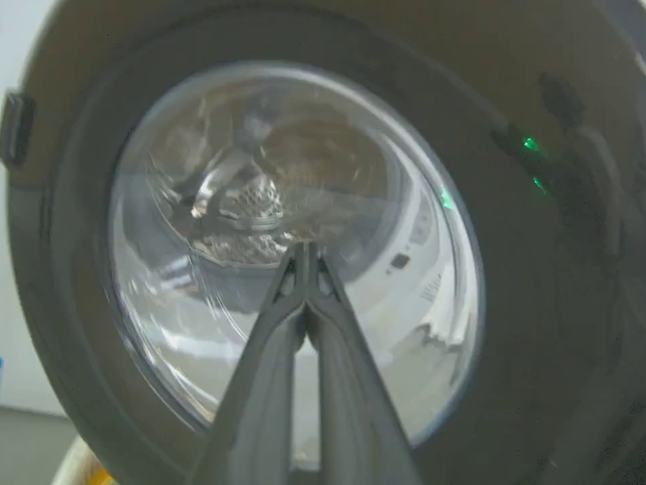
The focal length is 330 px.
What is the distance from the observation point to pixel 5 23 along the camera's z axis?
238 millimetres

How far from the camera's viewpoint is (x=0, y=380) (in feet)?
1.42

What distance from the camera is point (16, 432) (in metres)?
0.46

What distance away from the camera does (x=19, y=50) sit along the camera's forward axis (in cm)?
24.8

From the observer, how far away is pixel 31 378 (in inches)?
17.22

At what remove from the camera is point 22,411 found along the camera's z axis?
0.48 meters

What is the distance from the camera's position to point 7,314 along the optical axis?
37.7 centimetres
